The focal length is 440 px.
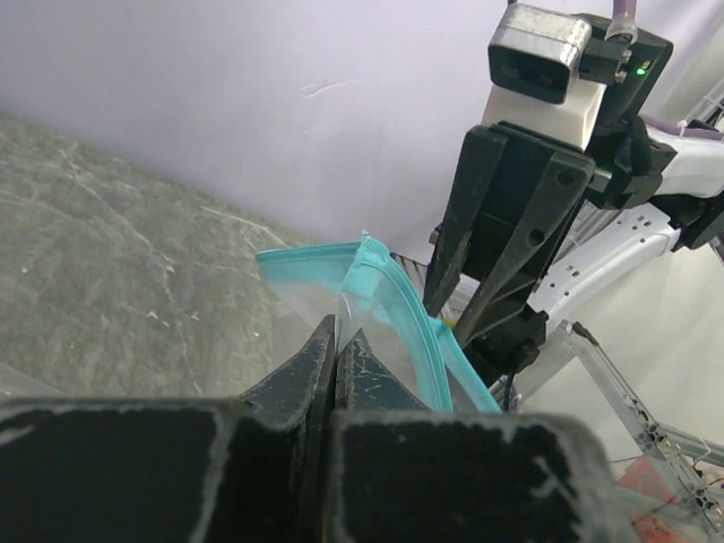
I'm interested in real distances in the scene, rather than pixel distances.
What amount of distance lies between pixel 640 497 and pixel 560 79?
0.850 meters

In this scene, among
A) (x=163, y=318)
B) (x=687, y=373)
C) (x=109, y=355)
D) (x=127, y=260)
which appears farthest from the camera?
(x=687, y=373)

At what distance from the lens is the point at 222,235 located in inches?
23.42

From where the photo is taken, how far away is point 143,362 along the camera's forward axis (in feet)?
1.269

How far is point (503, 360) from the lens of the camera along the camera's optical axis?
1.769ft

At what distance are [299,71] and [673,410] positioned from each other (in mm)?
1660

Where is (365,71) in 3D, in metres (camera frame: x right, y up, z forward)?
(0.007, 0.287, 0.624)

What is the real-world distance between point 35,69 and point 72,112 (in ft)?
0.203

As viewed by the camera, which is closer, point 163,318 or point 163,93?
point 163,318

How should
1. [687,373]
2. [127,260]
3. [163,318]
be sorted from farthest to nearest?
[687,373] > [127,260] > [163,318]

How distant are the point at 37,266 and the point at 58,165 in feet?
0.613

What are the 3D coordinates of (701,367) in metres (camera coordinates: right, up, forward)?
(1.087, -0.295, 1.395)

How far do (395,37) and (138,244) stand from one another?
0.430m

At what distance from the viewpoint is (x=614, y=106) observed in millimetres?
277

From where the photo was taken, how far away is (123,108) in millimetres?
618

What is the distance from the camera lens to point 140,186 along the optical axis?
0.585m

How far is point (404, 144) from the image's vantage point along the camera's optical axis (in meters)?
0.695

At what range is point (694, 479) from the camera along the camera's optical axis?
74.5 centimetres

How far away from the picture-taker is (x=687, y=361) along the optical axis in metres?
1.370

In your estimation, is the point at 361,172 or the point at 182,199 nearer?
the point at 182,199

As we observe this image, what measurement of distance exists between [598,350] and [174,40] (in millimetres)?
1033

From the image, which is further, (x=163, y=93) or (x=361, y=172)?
(x=361, y=172)

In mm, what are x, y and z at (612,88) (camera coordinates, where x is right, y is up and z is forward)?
(157, 116, 273)
